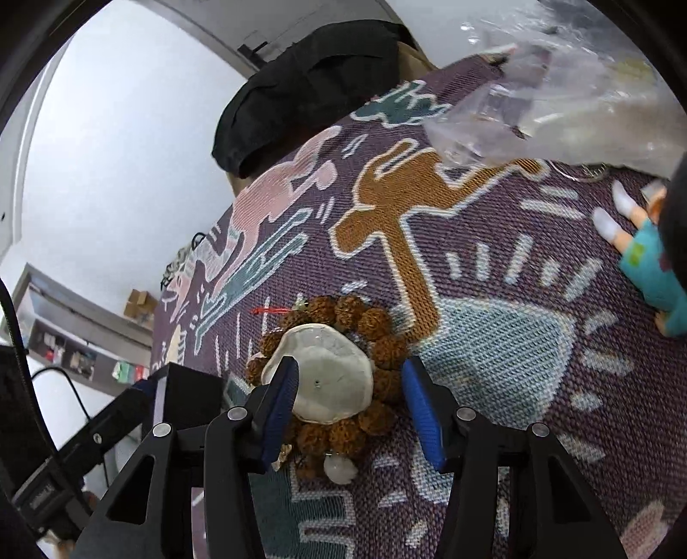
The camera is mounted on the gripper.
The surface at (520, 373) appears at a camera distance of 0.098m.
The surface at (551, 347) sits 0.093m from the camera.
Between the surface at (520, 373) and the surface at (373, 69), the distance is 0.486m.
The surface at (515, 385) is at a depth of 0.097m.
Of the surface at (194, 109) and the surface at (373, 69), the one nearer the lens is the surface at (373, 69).
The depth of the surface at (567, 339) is 0.089m.
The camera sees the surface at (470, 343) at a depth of 0.119m.
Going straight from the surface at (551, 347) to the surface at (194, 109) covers 1.723m.
